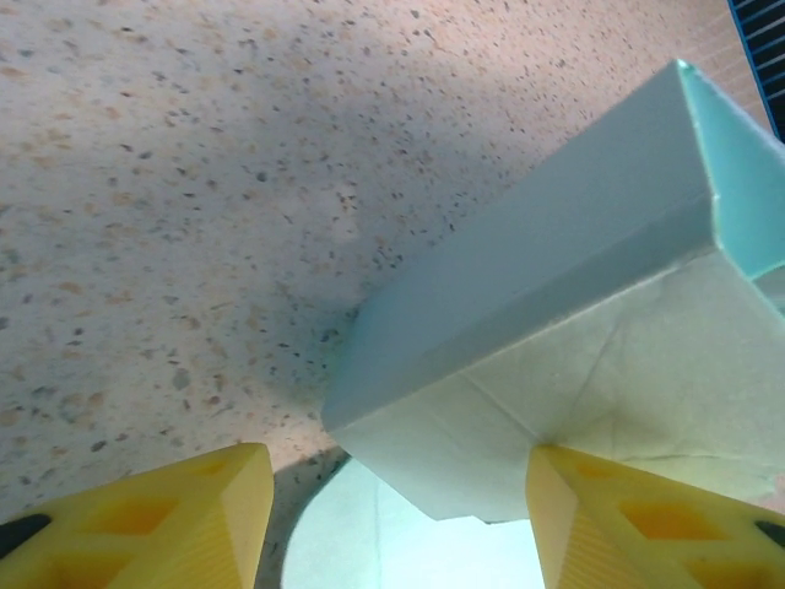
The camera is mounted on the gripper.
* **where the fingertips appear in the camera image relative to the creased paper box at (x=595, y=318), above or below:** below
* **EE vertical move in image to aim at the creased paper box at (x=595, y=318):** up
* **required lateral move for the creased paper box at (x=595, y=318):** right
